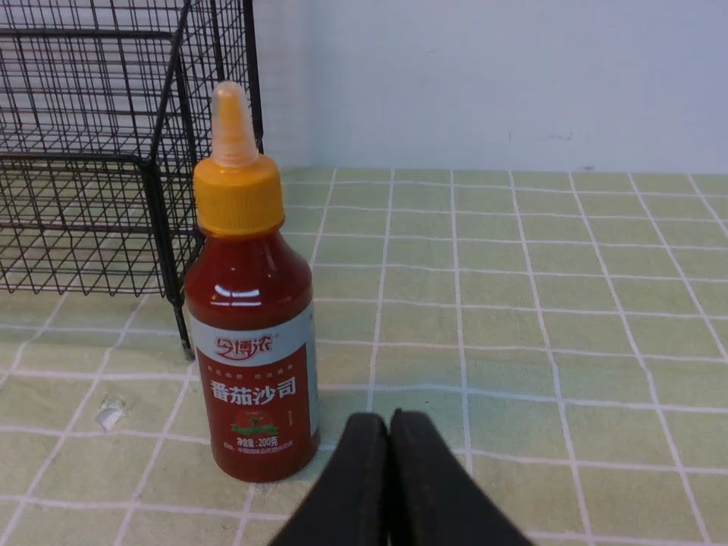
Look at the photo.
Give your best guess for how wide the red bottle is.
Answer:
0.050 meters
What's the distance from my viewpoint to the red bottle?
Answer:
0.265 meters
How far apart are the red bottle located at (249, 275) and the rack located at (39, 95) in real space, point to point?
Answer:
0.404 meters
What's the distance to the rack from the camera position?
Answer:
0.566 meters
